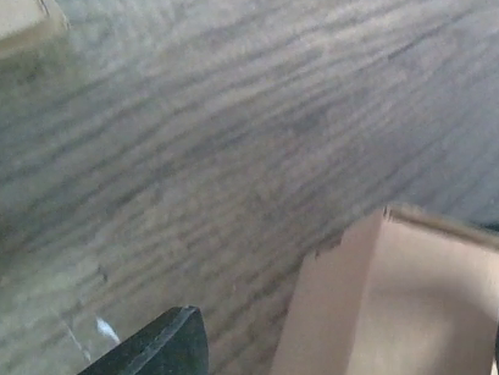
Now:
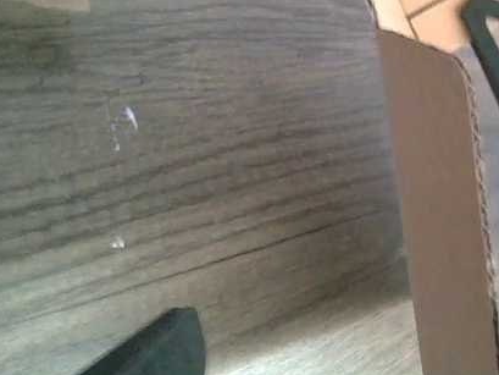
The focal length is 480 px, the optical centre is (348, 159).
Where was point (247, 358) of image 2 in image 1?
out of view
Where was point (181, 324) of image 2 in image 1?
on the gripper
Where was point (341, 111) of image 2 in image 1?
[372, 184]
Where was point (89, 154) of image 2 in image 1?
out of view
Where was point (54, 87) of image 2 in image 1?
out of view
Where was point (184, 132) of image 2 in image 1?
hidden
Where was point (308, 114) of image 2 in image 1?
[330, 209]
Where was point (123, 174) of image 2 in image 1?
out of view
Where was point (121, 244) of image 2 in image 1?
out of view
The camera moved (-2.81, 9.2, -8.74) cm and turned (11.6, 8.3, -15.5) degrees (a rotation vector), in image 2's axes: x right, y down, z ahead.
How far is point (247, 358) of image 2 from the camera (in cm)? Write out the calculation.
Match in image 1: out of view, so can't triangulate
Depth by eye ≈ 24.7 cm
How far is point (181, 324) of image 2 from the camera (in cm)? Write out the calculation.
Match in image 1: it moves with the camera, so can't triangulate
Depth by eye ≈ 8.9 cm
